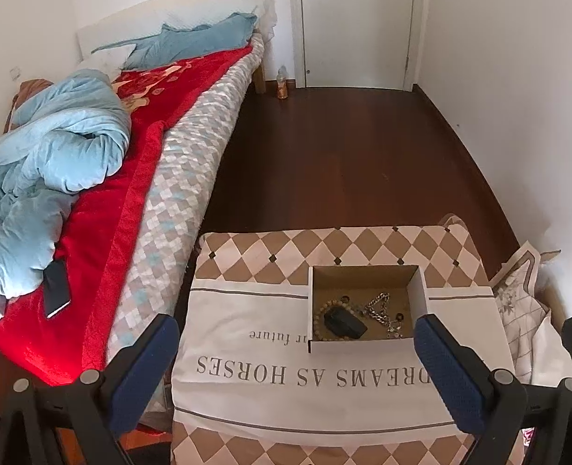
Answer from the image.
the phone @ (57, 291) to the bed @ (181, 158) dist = 47.4 centimeters
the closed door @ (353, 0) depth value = 144.4 centimeters
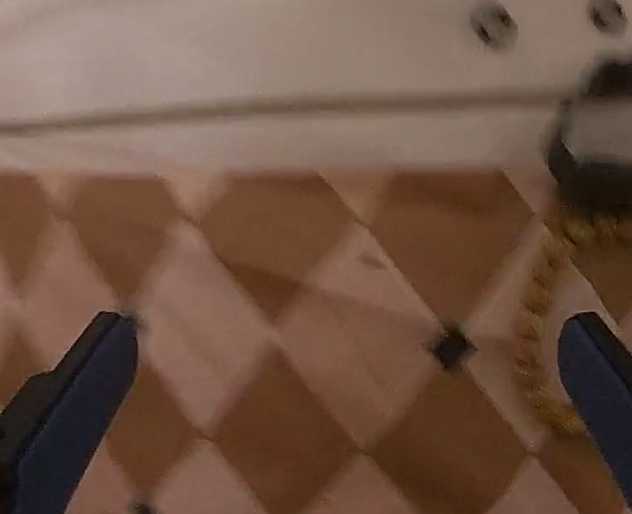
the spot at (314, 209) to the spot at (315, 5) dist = 8.8 centimeters
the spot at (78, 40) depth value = 23.9 centimeters
